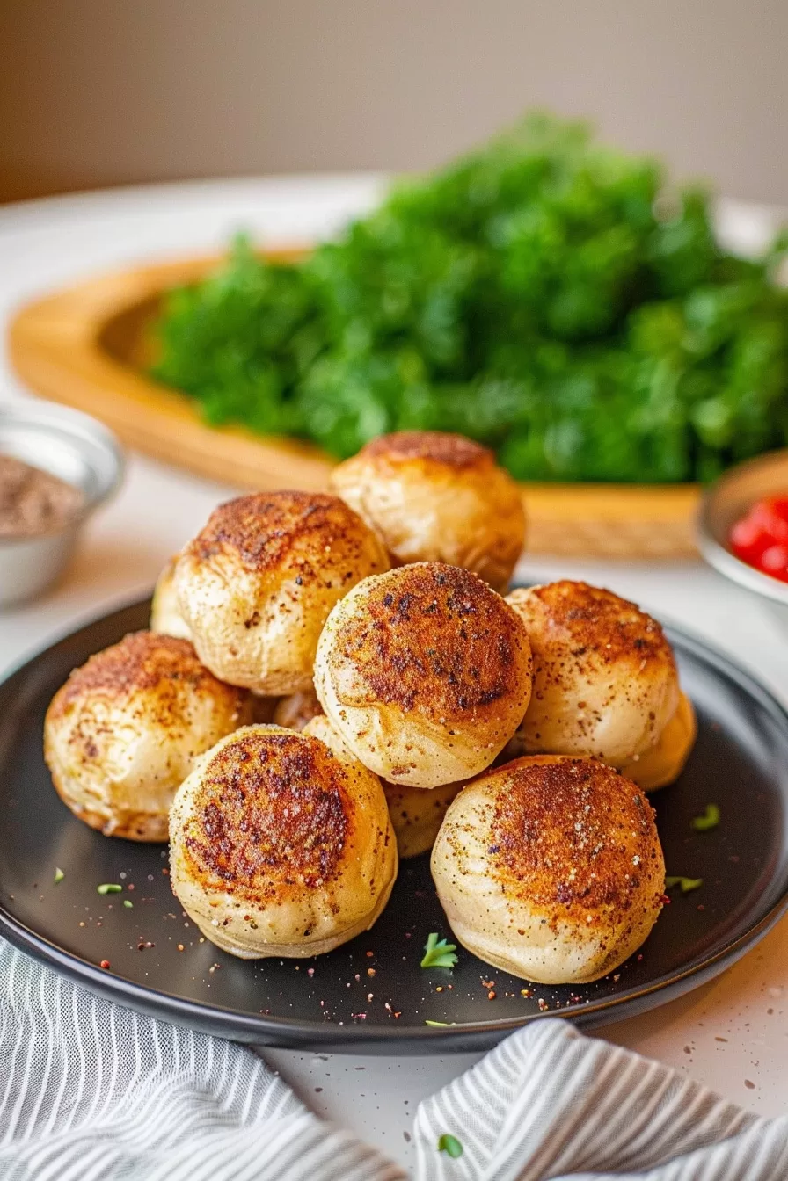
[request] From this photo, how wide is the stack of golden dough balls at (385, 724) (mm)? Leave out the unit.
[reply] 141
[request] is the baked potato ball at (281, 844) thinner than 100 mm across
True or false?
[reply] true
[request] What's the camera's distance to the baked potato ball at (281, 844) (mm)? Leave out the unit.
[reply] 440
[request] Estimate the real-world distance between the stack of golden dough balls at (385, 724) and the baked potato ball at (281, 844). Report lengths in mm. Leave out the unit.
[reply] 36
